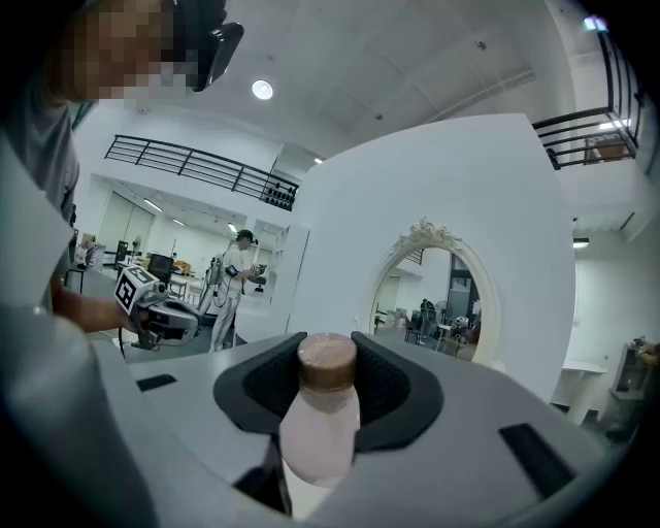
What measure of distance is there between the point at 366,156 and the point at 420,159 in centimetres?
64.1

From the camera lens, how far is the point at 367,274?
78.6 centimetres

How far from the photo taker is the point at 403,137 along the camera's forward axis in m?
0.779

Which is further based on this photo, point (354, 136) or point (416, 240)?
point (354, 136)

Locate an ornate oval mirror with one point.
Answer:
(438, 293)

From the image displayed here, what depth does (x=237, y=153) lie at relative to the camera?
11.385 ft

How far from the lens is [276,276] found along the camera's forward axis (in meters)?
1.793

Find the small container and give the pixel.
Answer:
[322,419]

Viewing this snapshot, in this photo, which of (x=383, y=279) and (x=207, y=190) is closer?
(x=383, y=279)

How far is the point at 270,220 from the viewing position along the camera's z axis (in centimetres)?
359.3

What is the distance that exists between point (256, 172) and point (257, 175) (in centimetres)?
9.5

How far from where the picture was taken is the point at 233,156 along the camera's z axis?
3421 millimetres

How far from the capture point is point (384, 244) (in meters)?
0.729

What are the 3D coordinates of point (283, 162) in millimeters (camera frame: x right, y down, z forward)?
(-1572, -3244, 4571)

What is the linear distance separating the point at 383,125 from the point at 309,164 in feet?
8.667

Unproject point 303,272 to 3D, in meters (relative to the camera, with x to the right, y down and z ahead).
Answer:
(-0.302, 0.140, 1.734)

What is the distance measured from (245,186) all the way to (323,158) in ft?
8.021

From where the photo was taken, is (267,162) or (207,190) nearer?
(207,190)

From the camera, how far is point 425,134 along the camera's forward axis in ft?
2.062
